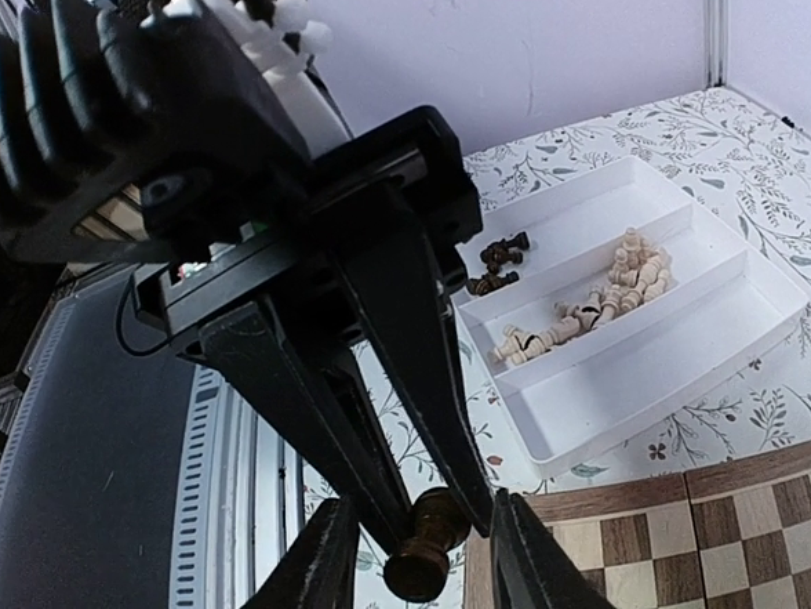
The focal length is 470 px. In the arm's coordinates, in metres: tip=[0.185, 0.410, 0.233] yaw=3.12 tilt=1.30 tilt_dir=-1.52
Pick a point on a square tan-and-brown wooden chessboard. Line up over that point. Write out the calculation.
Square tan-and-brown wooden chessboard: at (748, 533)
Spot straight below the gripper: (420, 515)
Error right in the picture ≈ 0.151 m
Error up in the picture ≈ 0.012 m, ignoring height (the point only appears below the landing spot because of the viewpoint)
Picture right, in the arm's axes = (cos(yaw), sin(yaw)) = (cos(3.12), sin(3.12)) = (-1.000, 0.022)
Picture up, in the arm's axes = (-sin(yaw), cos(yaw)) = (-0.022, -1.000)
Move = error right × picture right + error up × picture up = 0.151 × (-1.000, 0.022) + 0.012 × (-0.022, -1.000) = (-0.151, -0.009) m
New position = tip + move = (0.185, 0.410) + (-0.151, -0.009) = (0.034, 0.401) m
Length of the move = √((-0.151)² + (-0.009)²) = 0.151 m
Lined up to begin with (within 0.02 m)? 0.151 ≥ 0.02, so no
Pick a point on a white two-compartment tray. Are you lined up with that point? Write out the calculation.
White two-compartment tray: at (603, 387)
Spot straight below the gripper: (420, 515)
Error right in the picture ≈ 0.090 m
Error up in the picture ≈ 0.158 m
Picture right, in the arm's axes = (cos(yaw), sin(yaw)) = (cos(3.12), sin(3.12)) = (-1.000, 0.022)
Picture up, in the arm's axes = (-sin(yaw), cos(yaw)) = (-0.022, -1.000)
Move = error right × picture right + error up × picture up = 0.090 × (-1.000, 0.022) + 0.158 × (-0.022, -1.000) = (-0.093, -0.156) m
New position = tip + move = (0.185, 0.410) + (-0.093, -0.156) = (0.092, 0.254) m
Length of the move = √((-0.093)² + (-0.156)²) = 0.182 m
Lined up (within 0.02 m)? 0.182 ≥ 0.02, so no
